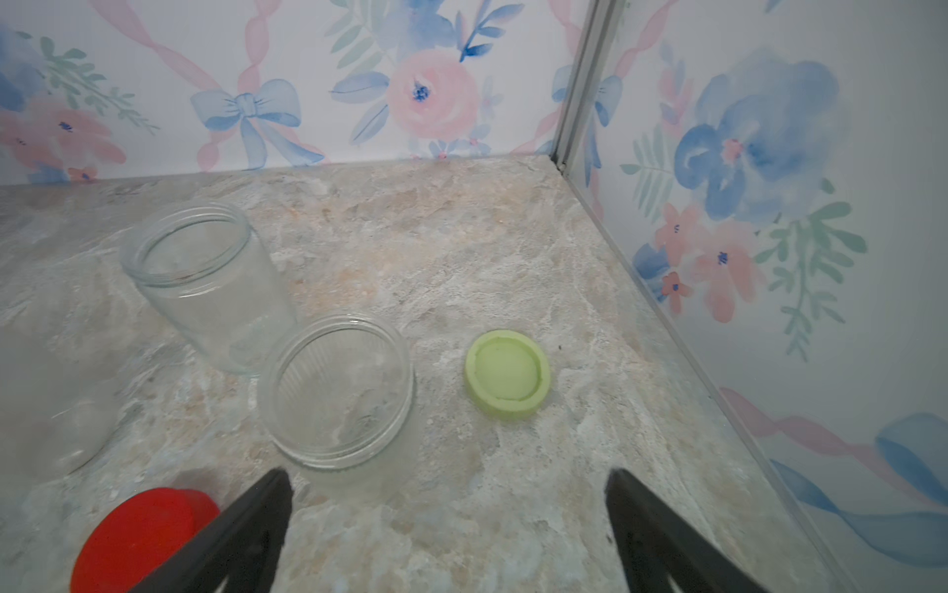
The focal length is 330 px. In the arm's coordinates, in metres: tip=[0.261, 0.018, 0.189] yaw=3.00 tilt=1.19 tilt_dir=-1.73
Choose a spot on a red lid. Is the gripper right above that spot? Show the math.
Red lid: pixel (153, 524)
Spot straight below the gripper: (443, 561)
Offset right in the image ~ -0.189 m
Offset up in the image ~ 0.013 m
Image right, in the arm's axes = (cos(yaw), sin(yaw)) = (cos(3.00), sin(3.00)) = (-0.990, 0.141)
Image up, in the arm's axes = (-sin(yaw), cos(yaw)) = (-0.141, -0.990)
Move = offset right * image right + offset up * image up = -0.189 * (-0.990, 0.141) + 0.013 * (-0.141, -0.990) = (0.185, -0.040) m
Target = tip + move = (0.261, 0.018) + (0.185, -0.040) = (0.446, -0.022) m
Distance to move = sqrt(0.185**2 + (-0.040)**2) = 0.189 m
Lined up (within 0.02 m)? 0.189 >= 0.02, so no
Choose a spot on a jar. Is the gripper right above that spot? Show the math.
Jar: pixel (232, 330)
Spot straight below the gripper: (443, 561)
Offset right in the image ~ -0.165 m
Offset up in the image ~ 0.124 m
Image right, in the arm's axes = (cos(yaw), sin(yaw)) = (cos(3.00), sin(3.00)) = (-0.990, 0.141)
Image up, in the arm's axes = (-sin(yaw), cos(yaw)) = (-0.141, -0.990)
Move = offset right * image right + offset up * image up = -0.165 * (-0.990, 0.141) + 0.124 * (-0.141, -0.990) = (0.146, -0.146) m
Target = tip + move = (0.261, 0.018) + (0.146, -0.146) = (0.407, -0.128) m
Distance to move = sqrt(0.146**2 + (-0.146)**2) = 0.206 m
Lined up (within 0.02 m)? 0.206 >= 0.02, so no
